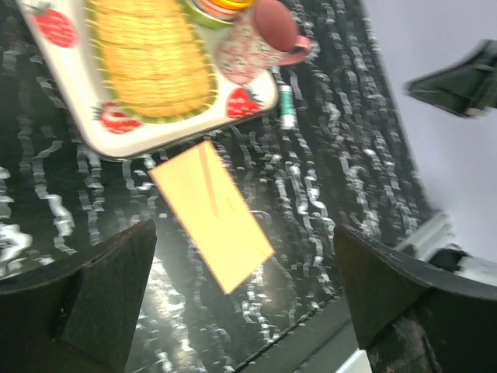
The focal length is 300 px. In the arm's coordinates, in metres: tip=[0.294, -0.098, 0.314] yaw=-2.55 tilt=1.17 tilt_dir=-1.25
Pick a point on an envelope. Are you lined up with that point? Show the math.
Envelope: pixel (194, 182)
Where the gripper would land if it went straight down: (122, 245)
Gap right in the picture ≈ 0.093 m
Gap up in the picture ≈ 0.099 m
Picture right, in the arm's axes = (cos(yaw), sin(yaw)) = (cos(-2.55), sin(-2.55)) = (-0.830, -0.558)
Picture up, in the arm's axes = (-sin(yaw), cos(yaw)) = (0.558, -0.830)
Move = gap right × picture right + gap up × picture up = 0.093 × (-0.830, -0.558) + 0.099 × (0.558, -0.830) = (-0.022, -0.134) m
Goal = tip + move = (0.294, -0.098) + (-0.022, -0.134) = (0.272, -0.232) m
Distance to move = √((-0.022)² + (-0.134)²) = 0.136 m
Lined up (within 0.02 m)? 0.136 ≥ 0.02, so no
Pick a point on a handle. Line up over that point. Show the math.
Handle: pixel (303, 48)
Where the gripper would land if it went straight down: (122, 245)
Gap right in the picture ≈ 0.224 m
Gap up in the picture ≈ 0.321 m
Picture right, in the arm's axes = (cos(yaw), sin(yaw)) = (cos(-2.55), sin(-2.55)) = (-0.830, -0.558)
Picture up, in the arm's axes = (-sin(yaw), cos(yaw)) = (0.558, -0.830)
Move = gap right × picture right + gap up × picture up = 0.224 × (-0.830, -0.558) + 0.321 × (0.558, -0.830) = (-0.007, -0.391) m
Goal = tip + move = (0.294, -0.098) + (-0.007, -0.391) = (0.287, -0.489) m
Distance to move = √((-0.007)² + (-0.391)²) = 0.391 m
Lined up to begin with (within 0.02 m)? 0.391 ≥ 0.02, so no
